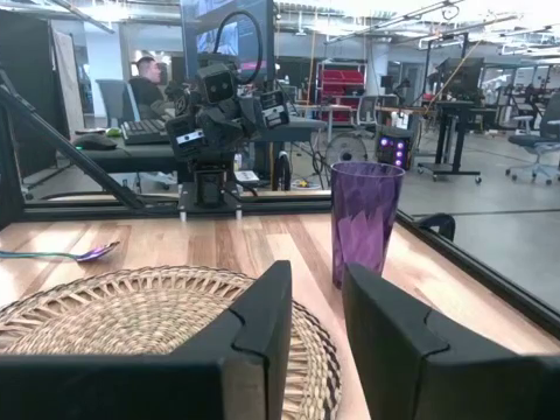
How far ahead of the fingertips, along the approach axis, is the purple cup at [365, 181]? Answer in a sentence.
Projected onto the approach axis, the distance from the fingertips to the purple cup at [365, 181] comes to 31.4 cm.
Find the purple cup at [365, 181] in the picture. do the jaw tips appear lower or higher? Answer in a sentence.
In the picture, the jaw tips appear lower than the purple cup at [365, 181].
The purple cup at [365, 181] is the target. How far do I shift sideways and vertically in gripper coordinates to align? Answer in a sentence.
The in-plane displacement from the gripper axis to the purple cup at [365, 181] amounts to 8.2 cm right and 6.2 cm down.
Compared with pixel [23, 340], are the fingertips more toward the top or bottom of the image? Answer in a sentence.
The fingertips are nearer the top of the image than pixel [23, 340].
